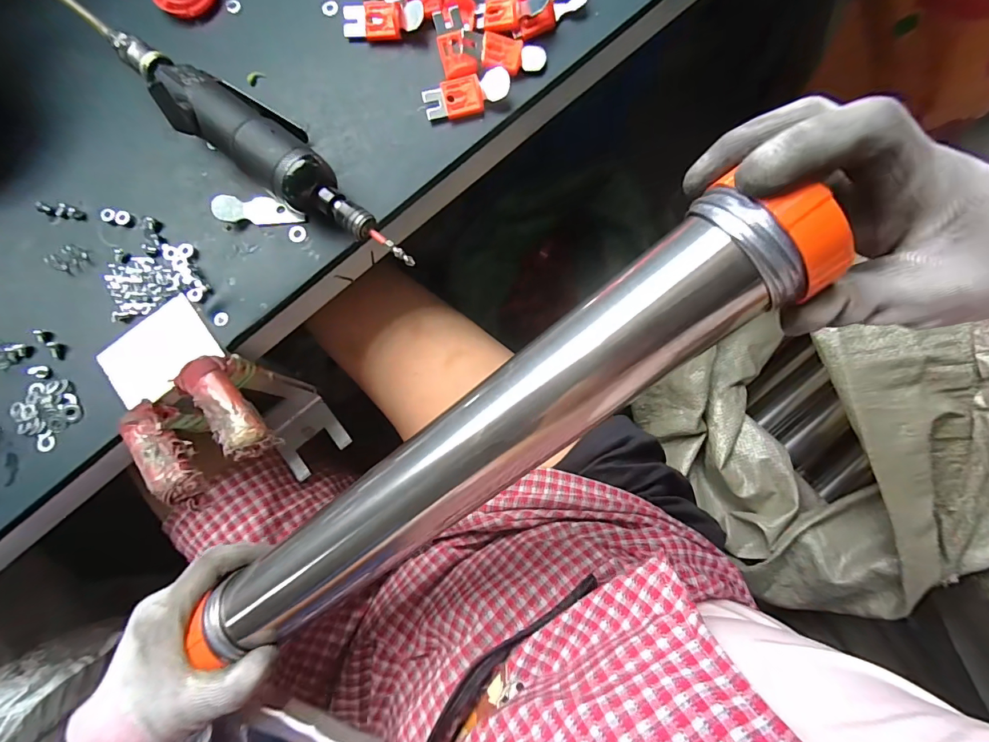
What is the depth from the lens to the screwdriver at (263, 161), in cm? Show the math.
Edge pixels: (119, 56), (412, 258)
Physical span across the line of sight ≈ 24.5 cm
Span in the image = √((412 - 119)² + (258 - 56)²) = 356 px
Focal length ≈ 420 px
Distance = focal length · physical span / span in the image = 420 · 24.5 / 356 = 28.9 cm
